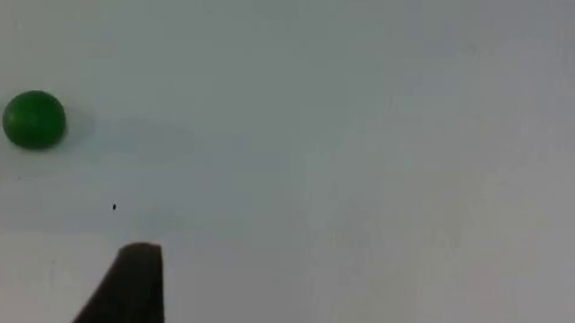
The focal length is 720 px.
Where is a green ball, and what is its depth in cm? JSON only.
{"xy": [35, 124], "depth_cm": 50.7}
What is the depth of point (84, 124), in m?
0.548
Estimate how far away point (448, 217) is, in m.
0.506
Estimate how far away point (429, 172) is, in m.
0.529
